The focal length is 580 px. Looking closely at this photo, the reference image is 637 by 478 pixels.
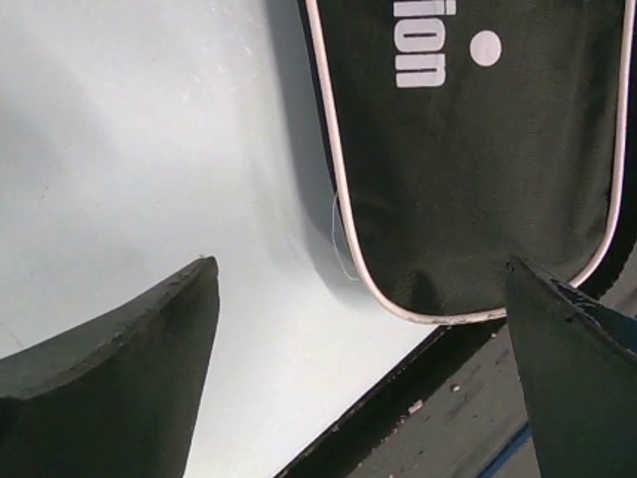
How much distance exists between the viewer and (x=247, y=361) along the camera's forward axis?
0.21 m

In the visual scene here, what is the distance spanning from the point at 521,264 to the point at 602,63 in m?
0.09

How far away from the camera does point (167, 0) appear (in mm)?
171

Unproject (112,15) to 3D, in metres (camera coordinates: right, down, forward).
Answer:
(-0.059, -0.064, 0.167)

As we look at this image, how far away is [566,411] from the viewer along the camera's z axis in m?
0.10

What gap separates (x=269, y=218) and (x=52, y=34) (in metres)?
0.08

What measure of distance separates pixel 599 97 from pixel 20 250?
0.613ft

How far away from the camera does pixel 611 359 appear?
0.08 meters

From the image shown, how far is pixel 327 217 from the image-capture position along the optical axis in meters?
0.21

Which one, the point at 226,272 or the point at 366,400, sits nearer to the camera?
the point at 226,272

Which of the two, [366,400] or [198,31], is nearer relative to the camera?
[198,31]

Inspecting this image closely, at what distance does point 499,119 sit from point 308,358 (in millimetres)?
111

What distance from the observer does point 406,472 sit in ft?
0.82

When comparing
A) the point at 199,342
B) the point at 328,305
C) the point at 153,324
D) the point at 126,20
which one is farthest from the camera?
the point at 328,305

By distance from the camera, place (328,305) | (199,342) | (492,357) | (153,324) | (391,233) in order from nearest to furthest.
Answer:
(153,324) < (199,342) < (391,233) < (328,305) < (492,357)

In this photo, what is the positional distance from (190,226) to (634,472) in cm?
14.6

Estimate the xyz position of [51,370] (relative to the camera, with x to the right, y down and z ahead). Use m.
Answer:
(-0.037, 0.018, 0.084)

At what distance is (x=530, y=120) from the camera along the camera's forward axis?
187 mm

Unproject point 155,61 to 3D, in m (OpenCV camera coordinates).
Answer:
(-0.048, -0.053, 0.174)

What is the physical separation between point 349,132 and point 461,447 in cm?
15.9

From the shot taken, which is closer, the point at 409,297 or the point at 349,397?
the point at 409,297

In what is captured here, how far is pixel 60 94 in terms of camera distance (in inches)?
6.55

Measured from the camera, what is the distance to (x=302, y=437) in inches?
8.97
